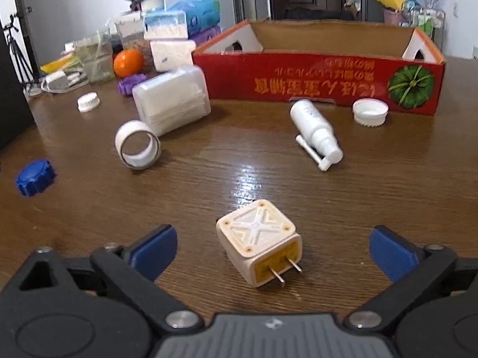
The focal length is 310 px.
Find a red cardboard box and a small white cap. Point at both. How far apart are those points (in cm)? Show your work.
Red cardboard box: pixel (340, 63), depth ~ 36.2 cm
Small white cap: pixel (370, 112), depth ~ 35.0 cm
Offset in the image plane ~ 6.9 cm
Depth offset = 36.2 - 35.0 = 1.2 cm
Straight-line distance = sqrt(offset in the image plane**2 + depth offset**2) = sqrt(6.9**2 + 1.2**2) = 7.0 cm
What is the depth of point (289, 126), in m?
0.36
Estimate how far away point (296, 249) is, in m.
0.20
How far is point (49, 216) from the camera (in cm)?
25.4
